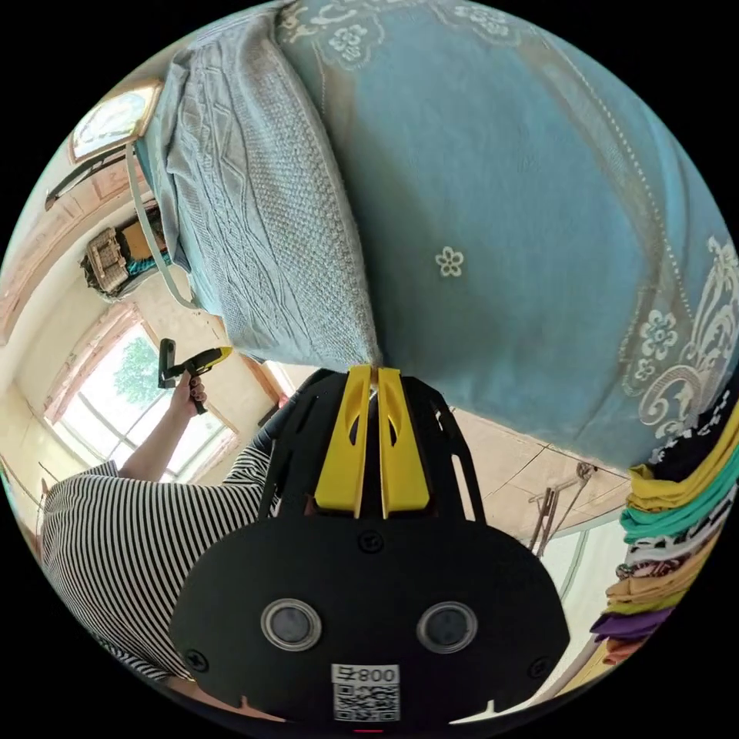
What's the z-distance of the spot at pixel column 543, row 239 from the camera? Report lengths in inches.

3.1 in

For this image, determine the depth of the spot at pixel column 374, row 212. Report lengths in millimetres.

131 mm

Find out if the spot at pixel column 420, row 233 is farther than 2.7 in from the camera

yes

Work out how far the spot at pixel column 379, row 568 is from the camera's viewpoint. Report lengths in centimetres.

3.9 cm

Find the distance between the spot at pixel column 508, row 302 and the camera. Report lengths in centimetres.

11.7 cm

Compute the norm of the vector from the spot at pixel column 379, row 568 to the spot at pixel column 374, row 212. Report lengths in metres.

0.186 m

